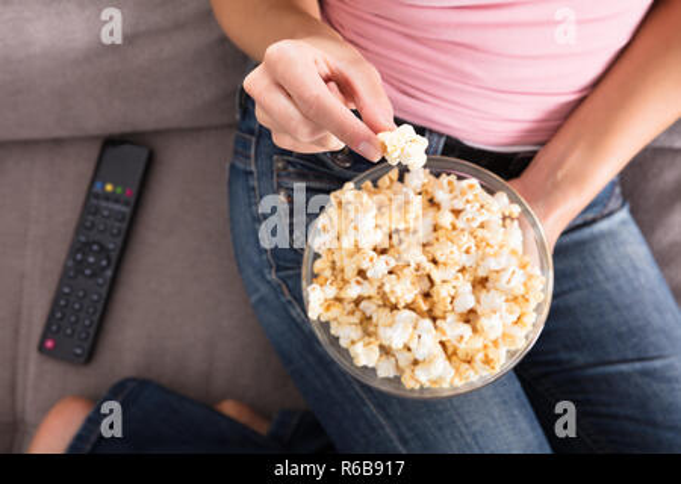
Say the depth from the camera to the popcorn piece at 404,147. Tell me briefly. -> It's roughly 456 mm from the lens.
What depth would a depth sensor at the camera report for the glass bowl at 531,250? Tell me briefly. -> It's about 574 mm away.
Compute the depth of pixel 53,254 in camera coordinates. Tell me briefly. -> The depth is 767 mm.
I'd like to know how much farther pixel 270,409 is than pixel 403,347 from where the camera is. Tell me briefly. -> By about 230 mm.
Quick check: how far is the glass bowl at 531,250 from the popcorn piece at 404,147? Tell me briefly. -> I'd say 178 mm.
